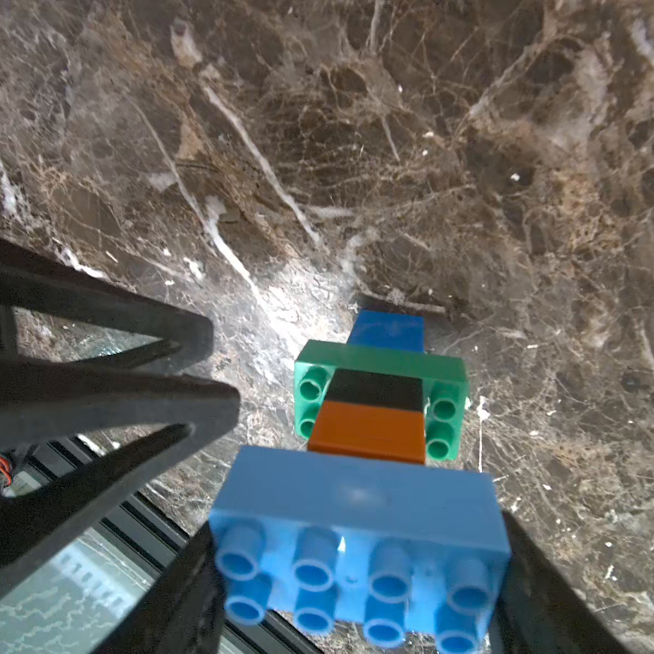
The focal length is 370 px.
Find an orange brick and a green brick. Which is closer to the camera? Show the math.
Orange brick: pixel (356, 430), depth: about 10.4 cm
Green brick: pixel (440, 371), depth: about 13.2 cm
Comparison: 10.4 < 13.2
Answer: orange brick
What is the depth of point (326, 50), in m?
0.150
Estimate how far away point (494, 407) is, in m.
0.193
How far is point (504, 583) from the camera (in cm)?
7.8
